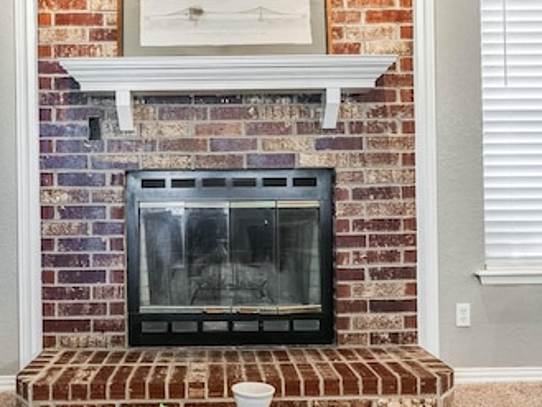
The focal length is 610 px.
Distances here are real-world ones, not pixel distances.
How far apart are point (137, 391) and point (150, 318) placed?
63 centimetres

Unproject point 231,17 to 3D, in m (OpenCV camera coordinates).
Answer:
(-0.19, -0.88, 2.89)

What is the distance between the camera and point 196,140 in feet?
9.54

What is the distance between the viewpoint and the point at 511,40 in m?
3.12

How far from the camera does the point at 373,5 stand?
2997 mm

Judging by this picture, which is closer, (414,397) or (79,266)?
(414,397)

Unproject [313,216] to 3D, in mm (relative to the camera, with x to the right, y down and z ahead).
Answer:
(201, 65, 2962)

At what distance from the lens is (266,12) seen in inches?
114

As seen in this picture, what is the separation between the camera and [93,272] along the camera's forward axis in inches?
112

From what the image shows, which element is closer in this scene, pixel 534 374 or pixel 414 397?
pixel 414 397

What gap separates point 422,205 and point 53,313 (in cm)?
185

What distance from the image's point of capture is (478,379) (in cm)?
306

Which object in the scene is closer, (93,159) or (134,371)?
(134,371)

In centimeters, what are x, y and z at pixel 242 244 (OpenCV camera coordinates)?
(-14, 20, 292)

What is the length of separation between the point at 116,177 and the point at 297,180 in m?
0.87

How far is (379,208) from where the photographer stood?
2.98m

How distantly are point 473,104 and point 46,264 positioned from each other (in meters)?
2.22

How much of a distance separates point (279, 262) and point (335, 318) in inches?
14.9

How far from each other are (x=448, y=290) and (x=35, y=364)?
198cm

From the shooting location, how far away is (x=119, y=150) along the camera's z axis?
9.42 ft

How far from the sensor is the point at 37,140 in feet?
9.33
